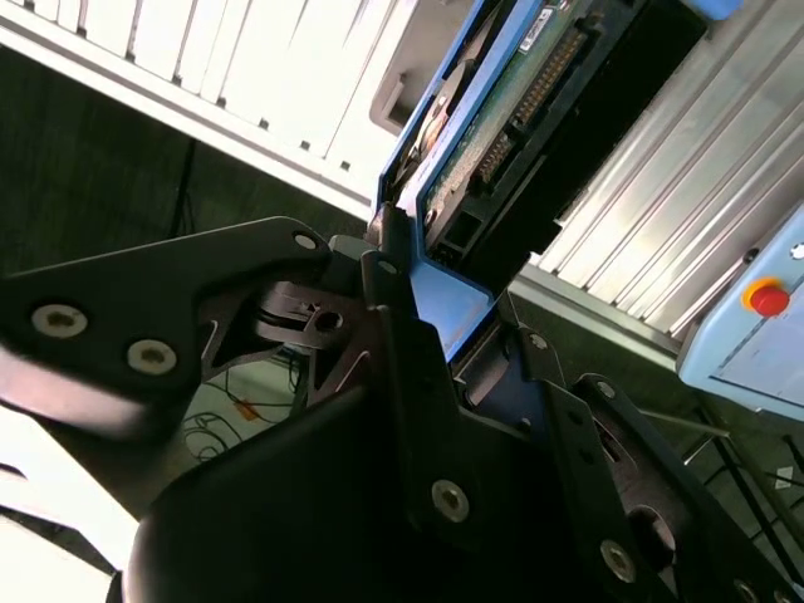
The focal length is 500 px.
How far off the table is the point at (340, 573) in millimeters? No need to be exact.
It's 419 millimetres up.
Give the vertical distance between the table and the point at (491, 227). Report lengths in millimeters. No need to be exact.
Its height is 328 millimetres.
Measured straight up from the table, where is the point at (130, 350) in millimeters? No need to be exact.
Its height is 397 millimetres.
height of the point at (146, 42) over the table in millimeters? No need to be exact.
It's 0 millimetres up.
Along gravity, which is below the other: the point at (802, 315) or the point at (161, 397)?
It's the point at (802, 315).
